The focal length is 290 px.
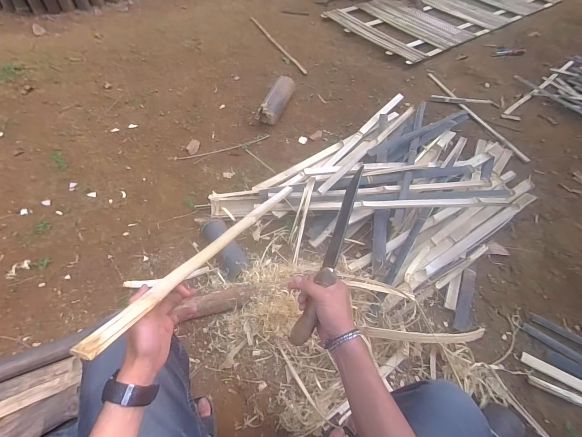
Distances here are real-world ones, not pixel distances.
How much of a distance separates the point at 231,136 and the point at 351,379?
1.265 meters

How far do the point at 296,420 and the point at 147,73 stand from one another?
1.881 metres

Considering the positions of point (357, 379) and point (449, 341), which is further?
point (449, 341)

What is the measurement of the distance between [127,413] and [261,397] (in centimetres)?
47.8

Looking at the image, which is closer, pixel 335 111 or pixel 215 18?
pixel 335 111

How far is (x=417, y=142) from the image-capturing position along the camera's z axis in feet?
4.397

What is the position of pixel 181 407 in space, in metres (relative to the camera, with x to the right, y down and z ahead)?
(-0.181, 0.311, 0.482)

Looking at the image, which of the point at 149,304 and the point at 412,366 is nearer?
the point at 149,304

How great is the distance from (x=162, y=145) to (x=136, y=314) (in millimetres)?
1164

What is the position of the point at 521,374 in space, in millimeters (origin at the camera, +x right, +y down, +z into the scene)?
(631, 426, 799)

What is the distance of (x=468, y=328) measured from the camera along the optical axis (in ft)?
2.900

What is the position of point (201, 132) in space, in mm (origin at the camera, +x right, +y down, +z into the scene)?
(-442, -424, 1433)

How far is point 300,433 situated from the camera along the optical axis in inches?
27.27

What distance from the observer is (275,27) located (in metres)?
2.161

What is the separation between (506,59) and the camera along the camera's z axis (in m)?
2.129

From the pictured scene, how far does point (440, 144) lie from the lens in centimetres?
137.3

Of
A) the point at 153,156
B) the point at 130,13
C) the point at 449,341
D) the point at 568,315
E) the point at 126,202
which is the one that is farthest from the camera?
the point at 130,13

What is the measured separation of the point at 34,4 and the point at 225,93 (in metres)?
1.563

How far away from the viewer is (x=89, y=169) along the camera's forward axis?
1.233m

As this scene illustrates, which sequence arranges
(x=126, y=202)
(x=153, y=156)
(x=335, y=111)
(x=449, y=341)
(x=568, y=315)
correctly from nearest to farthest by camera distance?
(x=449, y=341)
(x=568, y=315)
(x=126, y=202)
(x=153, y=156)
(x=335, y=111)

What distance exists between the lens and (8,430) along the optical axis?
0.606 meters

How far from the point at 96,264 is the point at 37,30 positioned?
193.6 cm

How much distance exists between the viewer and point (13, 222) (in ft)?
3.448
